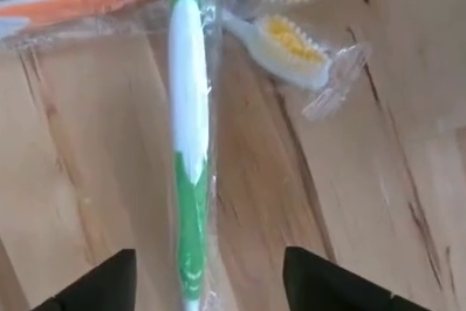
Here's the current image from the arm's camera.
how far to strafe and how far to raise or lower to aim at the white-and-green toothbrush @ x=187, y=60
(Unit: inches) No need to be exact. 0 left, then 2 up
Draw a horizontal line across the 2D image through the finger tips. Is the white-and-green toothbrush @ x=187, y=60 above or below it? above
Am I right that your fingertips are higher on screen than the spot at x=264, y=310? yes
